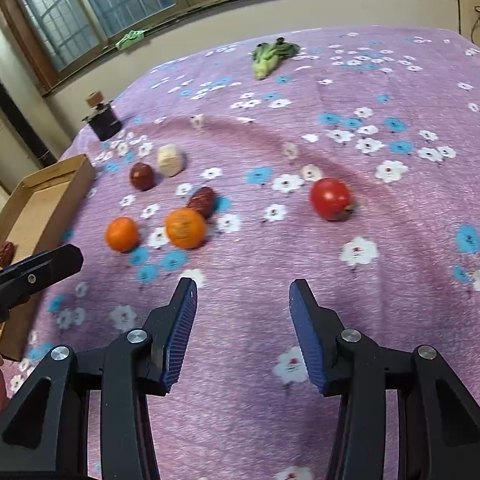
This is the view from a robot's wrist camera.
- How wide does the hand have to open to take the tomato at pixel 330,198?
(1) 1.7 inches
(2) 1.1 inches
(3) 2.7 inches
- (2) 1.1 inches
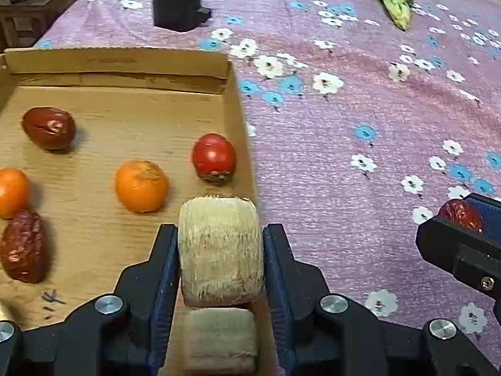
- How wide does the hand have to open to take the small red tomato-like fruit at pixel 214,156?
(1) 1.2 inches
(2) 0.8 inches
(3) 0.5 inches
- (1) 1.2 inches
